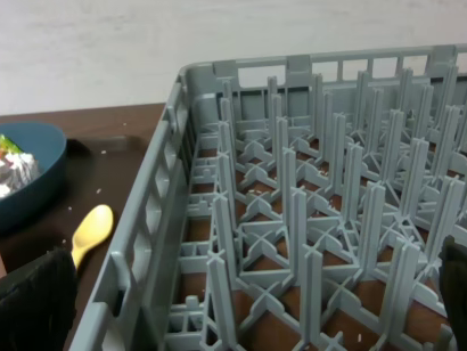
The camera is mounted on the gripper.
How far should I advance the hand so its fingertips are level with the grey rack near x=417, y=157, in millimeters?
195 millimeters.
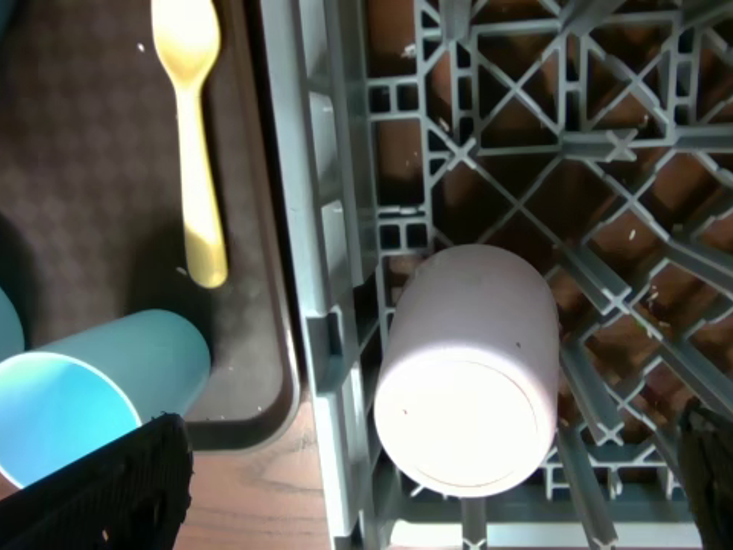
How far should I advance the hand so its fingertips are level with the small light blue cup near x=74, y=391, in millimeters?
134 millimeters.
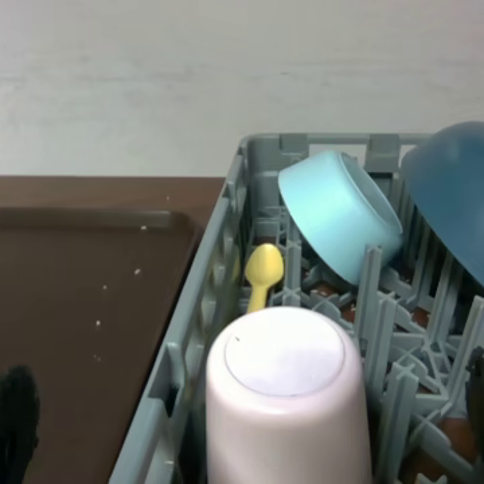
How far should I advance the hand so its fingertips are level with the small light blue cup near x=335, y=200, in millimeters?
228 millimeters.
